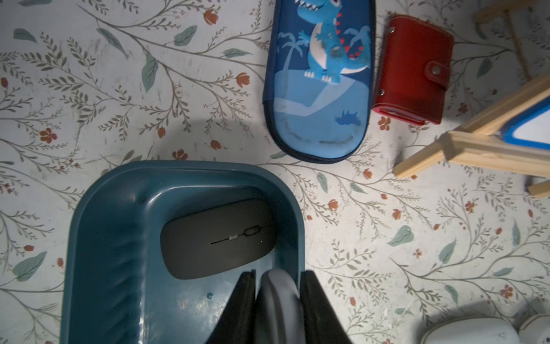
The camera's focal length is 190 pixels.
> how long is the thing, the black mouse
11.1cm
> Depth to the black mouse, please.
18.5cm
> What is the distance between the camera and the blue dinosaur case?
18.7cm
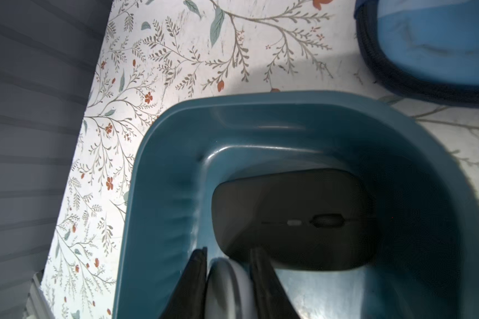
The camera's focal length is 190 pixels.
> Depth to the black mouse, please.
11.3cm
